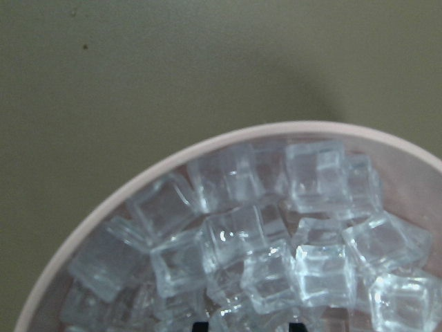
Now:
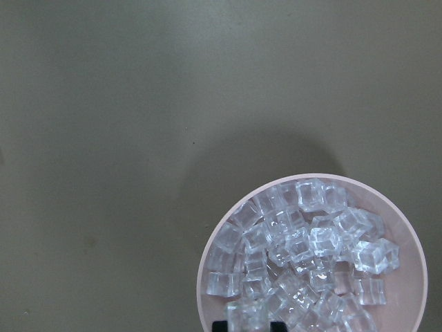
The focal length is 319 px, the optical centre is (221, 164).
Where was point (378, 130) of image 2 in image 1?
[415, 84]
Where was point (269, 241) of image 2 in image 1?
[212, 268]
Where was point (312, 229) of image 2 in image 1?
[299, 248]
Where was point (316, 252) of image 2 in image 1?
[303, 296]
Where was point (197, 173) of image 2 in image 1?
[87, 111]
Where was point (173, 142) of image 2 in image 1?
[40, 40]
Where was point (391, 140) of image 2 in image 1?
[430, 105]
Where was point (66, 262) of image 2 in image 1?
out of view
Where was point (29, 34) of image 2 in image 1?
out of view
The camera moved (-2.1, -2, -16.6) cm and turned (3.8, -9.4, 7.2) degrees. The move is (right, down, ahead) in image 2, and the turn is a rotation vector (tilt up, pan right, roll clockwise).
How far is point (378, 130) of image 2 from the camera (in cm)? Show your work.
Same point in image 1: (415, 84)
Lens distortion: small
Without the rotation = (415, 84) rotated by (-3.8, 9.4, -7.2) degrees = (479, 68)
Parallax in x = 479 - 378 = 101 px
Pixels from centre = 479 - 221 = 258 px
Depth = (focal length × move right - pixels from centre × move ahead) / parallax = (319 × (-2.1) - 258 × (-16.6)) / 101 = (-669.9 - (-4282.8)) / 101 = 3612.9 / 101 = 35.8 cm
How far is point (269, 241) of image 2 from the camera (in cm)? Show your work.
Same point in image 1: (212, 268)
Lens distortion: small
Without the rotation = (212, 268) rotated by (-3.8, 9.4, -7.2) degrees = (280, 290)
Parallax in y = 290 - 241 = 49 px
Pixels from centre = 290 - 164 = 126 px
Depth = (focal length × move down - pixels from centre × move ahead) / parallax = (319 × (-2) - 126 × (-16.6)) / 49 = (-638 - (-2091.6)) / 49 = 1453.6 / 49 = 29.7 cm
